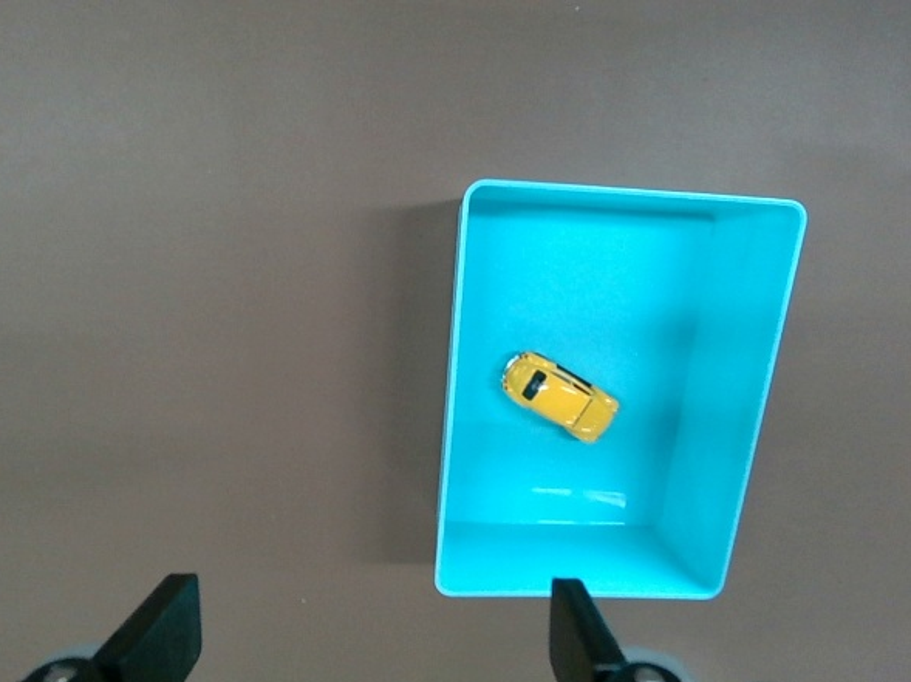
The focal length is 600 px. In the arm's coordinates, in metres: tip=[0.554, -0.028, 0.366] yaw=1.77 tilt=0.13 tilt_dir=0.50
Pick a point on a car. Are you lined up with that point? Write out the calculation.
Car: pixel (537, 382)
Spot straight below the gripper: (385, 341)
Offset right in the picture: about 0.125 m
Offset up in the picture: about -0.031 m
Picture right, in the arm's axes = (cos(yaw), sin(yaw)) = (cos(1.77), sin(1.77)) = (-0.198, 0.980)
Picture up, in the arm's axes = (-sin(yaw), cos(yaw)) = (-0.980, -0.198)
Move = offset right * picture right + offset up * picture up = 0.125 * (-0.198, 0.980) + (-0.031) * (-0.980, -0.198) = (0.006, 0.129) m
Goal = tip + move = (0.554, -0.028) + (0.006, 0.129) = (0.560, 0.101) m
Distance to move = sqrt(0.006^2 + 0.129^2) = 0.129 m
Lined up (within 0.02 m)? 0.129 >= 0.02, so no
